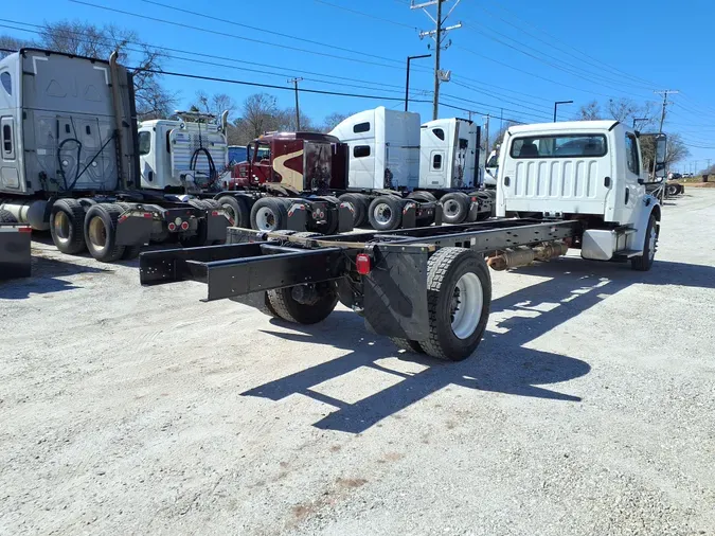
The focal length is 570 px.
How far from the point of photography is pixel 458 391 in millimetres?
4176

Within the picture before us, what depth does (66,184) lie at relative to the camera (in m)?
10.8

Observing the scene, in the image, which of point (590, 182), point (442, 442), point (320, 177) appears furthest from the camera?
point (320, 177)

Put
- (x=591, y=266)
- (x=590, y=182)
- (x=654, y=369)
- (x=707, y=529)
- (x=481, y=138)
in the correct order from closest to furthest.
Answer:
(x=707, y=529)
(x=654, y=369)
(x=590, y=182)
(x=591, y=266)
(x=481, y=138)

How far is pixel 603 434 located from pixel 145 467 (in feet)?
8.87

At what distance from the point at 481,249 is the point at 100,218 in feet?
21.0

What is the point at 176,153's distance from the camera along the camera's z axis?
1566 centimetres

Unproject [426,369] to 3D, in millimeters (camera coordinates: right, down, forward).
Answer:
(557, 818, 4605)

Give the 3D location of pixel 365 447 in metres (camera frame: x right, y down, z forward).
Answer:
(0.05, 1.04, 3.31)

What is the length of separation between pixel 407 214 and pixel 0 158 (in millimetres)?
9608

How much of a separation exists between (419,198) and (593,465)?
1475 centimetres

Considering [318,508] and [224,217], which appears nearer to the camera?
[318,508]

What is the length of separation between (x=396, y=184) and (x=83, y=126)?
996cm

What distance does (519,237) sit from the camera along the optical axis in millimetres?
7168

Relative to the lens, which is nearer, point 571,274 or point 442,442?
point 442,442

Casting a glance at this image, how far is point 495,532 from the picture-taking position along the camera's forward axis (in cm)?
255

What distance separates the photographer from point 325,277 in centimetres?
451

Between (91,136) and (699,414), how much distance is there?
10829 millimetres

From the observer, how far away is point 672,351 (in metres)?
5.32

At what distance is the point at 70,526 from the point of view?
2529mm

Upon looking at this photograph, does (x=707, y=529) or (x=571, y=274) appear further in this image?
(x=571, y=274)

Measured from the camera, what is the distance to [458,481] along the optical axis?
2.97 meters

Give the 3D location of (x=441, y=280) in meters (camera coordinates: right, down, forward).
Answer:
(0.64, 0.09, 4.37)
